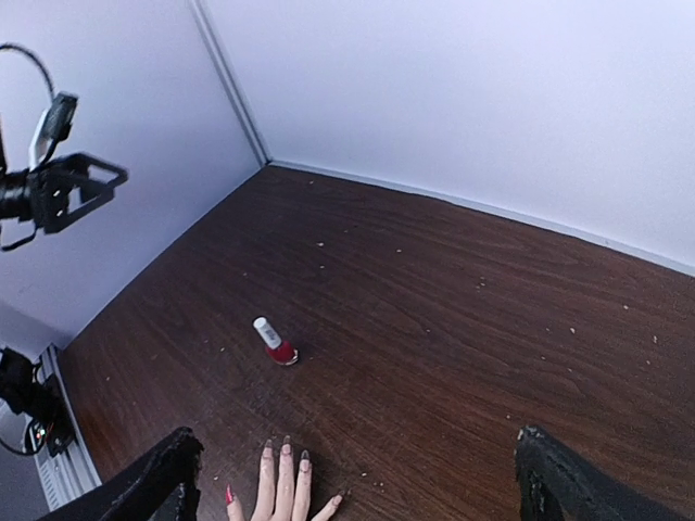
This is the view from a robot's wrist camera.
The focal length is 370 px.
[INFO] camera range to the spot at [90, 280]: 672 mm
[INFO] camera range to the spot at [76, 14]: 477 mm
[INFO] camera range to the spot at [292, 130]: 809 mm
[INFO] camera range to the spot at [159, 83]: 680 mm
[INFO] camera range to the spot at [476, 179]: 583 mm
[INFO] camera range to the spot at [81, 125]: 576 mm
